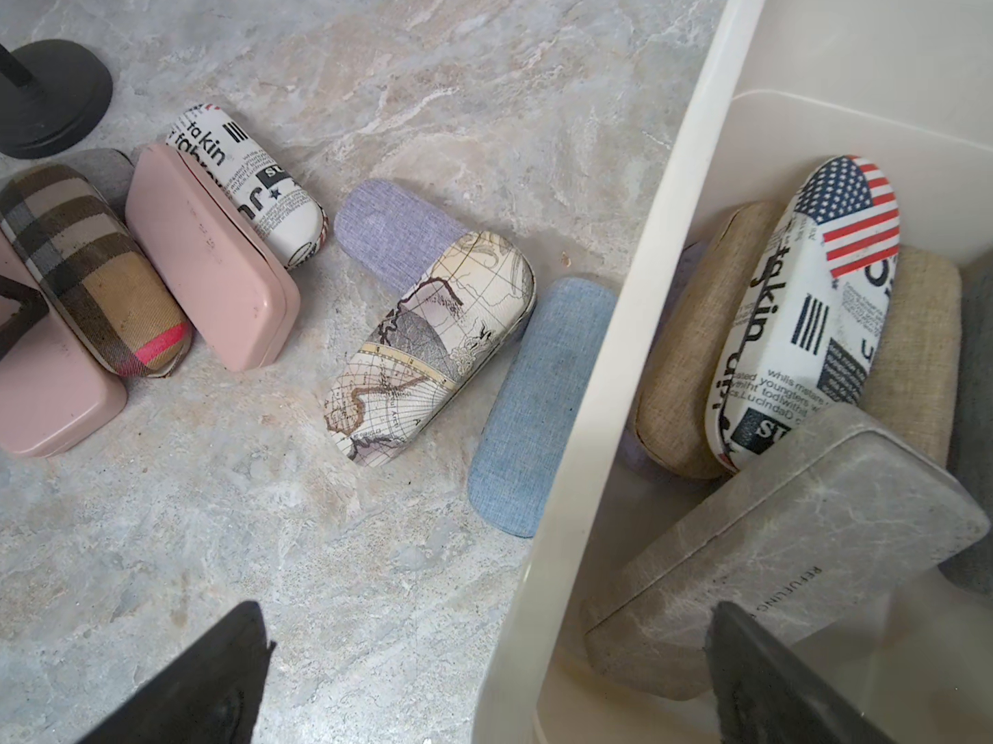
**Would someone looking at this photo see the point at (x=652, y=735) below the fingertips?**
Yes.

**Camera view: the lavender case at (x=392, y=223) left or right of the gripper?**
Left.

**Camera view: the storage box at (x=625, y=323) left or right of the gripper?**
Right.

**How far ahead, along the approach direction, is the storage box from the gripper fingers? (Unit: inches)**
2.7 in.

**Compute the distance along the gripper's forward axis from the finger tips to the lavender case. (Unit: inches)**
10.5 in.

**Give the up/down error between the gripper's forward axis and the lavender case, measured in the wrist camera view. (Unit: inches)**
Up by 0.9 in.

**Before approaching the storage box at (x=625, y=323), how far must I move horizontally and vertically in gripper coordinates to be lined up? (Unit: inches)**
Right by 1.7 in, then up by 1.3 in.

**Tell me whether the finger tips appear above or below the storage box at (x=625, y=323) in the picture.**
Below.

